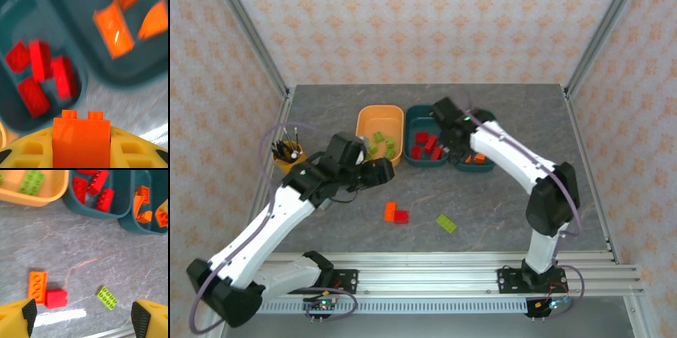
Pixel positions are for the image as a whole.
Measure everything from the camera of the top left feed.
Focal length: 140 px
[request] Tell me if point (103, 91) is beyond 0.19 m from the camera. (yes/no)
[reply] Yes
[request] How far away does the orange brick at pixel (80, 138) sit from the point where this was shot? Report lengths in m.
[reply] 0.067 m
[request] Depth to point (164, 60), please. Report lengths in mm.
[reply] 199 mm
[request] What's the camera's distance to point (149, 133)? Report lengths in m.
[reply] 0.225 m
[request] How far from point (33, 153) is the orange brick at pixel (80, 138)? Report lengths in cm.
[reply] 2.3 cm
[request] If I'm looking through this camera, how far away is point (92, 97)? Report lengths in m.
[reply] 0.242 m
